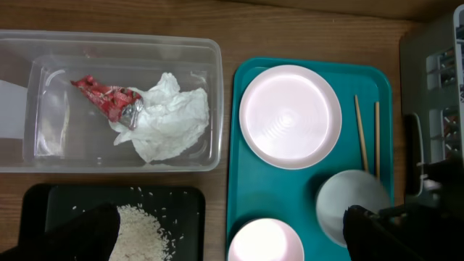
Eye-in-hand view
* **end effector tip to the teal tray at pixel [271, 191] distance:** 0.340 meters
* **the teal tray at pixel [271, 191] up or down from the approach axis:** down
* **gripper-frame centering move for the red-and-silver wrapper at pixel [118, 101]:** 0.173 meters to the left, then 0.044 meters down
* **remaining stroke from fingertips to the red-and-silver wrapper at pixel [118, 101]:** 0.268 meters
